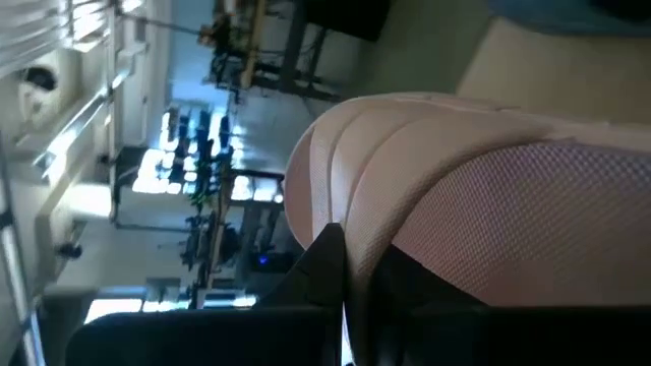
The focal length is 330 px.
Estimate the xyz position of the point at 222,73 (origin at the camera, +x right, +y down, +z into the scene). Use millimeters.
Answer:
(-957, -1024, 3076)

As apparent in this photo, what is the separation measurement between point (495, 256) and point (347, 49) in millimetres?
2947

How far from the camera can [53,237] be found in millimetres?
3797

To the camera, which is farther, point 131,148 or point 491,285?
point 131,148

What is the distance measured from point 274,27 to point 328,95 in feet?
2.408

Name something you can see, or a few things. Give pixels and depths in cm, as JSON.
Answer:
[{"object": "pink strap", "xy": [427, 174], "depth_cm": 7.8}]

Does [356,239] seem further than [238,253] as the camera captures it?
No

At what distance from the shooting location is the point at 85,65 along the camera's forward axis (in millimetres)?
3980

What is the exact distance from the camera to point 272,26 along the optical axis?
2848 millimetres

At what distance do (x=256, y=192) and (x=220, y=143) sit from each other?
878 mm

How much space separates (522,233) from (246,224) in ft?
12.443

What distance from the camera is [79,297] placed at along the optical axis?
4141mm

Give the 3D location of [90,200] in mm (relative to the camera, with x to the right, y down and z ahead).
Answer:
(-3133, 231, 4373)

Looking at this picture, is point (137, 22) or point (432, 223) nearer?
point (432, 223)

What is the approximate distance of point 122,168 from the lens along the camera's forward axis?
4.469 m

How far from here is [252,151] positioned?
4.359 meters

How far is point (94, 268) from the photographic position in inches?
167.74

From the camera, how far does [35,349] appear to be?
3.607 meters
